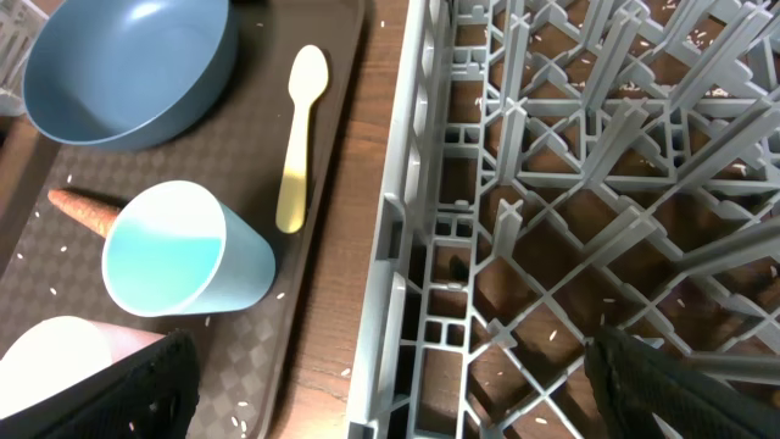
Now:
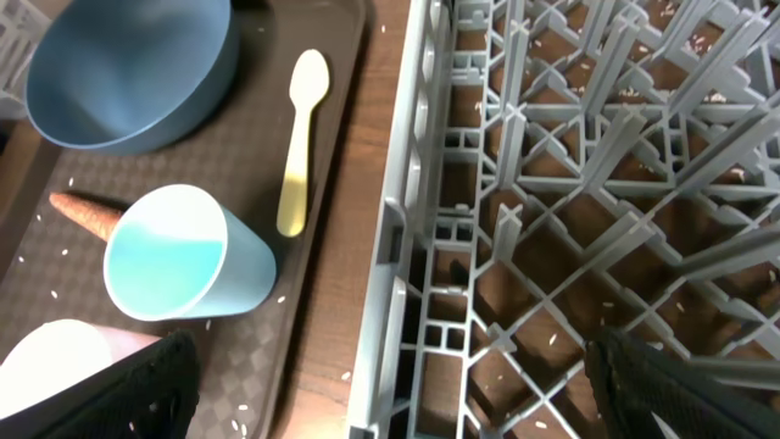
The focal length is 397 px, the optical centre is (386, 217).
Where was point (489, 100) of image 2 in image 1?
[489, 95]
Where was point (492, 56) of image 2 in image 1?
[493, 51]
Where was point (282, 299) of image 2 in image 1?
[281, 295]
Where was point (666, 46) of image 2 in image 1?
[667, 41]
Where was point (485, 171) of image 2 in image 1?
[485, 166]
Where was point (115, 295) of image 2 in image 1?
[113, 292]
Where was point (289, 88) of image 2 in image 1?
[288, 83]
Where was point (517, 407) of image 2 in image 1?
[517, 403]
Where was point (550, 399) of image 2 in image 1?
[550, 395]
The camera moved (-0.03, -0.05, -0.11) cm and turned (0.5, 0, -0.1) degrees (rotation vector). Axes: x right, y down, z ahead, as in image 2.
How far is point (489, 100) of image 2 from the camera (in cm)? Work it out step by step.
Match in image 1: (489, 95)
Lens distortion: small
Corrected for the turn = (489, 95) rotated by (-0.5, 0, 0.1) degrees = (489, 99)
Shift in y = 99 - 100 = -1 px, too small to triangulate
Depth by eye: about 29.0 cm
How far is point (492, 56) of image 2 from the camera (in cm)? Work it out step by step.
Match in image 1: (493, 51)
Lens distortion: small
Corrected for the turn = (493, 51) rotated by (-0.5, 0, 0.1) degrees = (493, 55)
Shift in x = 493 - 492 = 1 px, too small to triangulate
Depth by eye: about 30.0 cm
